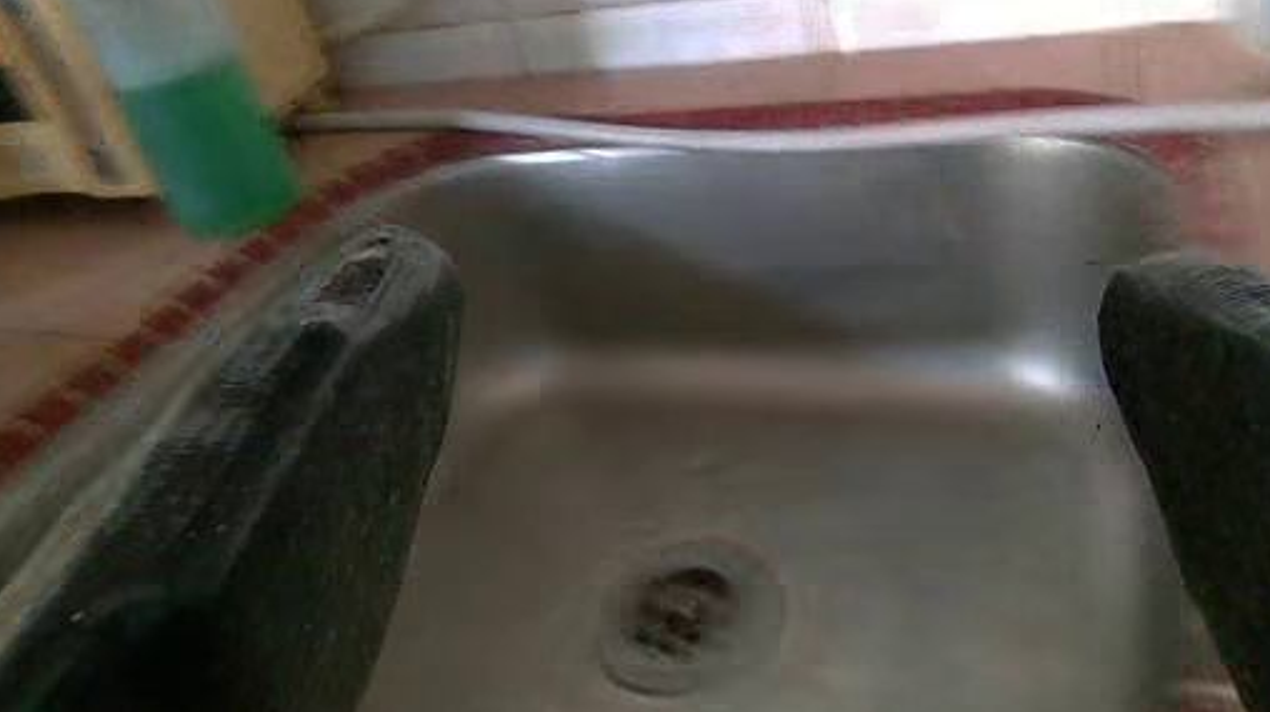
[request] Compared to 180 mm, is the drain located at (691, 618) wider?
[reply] no
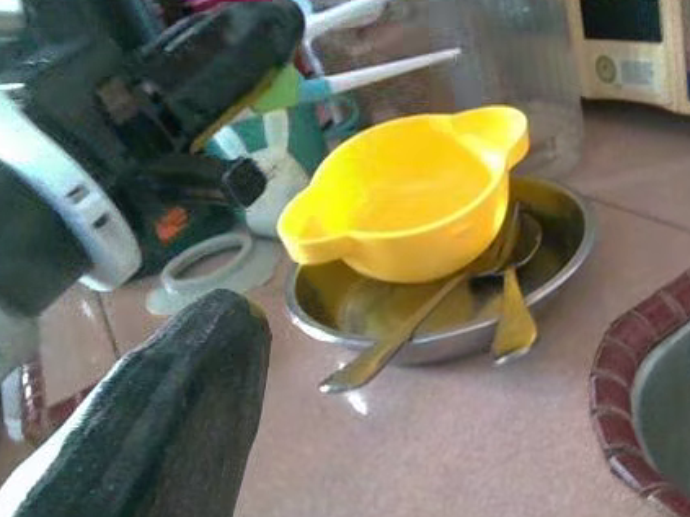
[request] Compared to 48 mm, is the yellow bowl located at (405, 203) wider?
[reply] yes
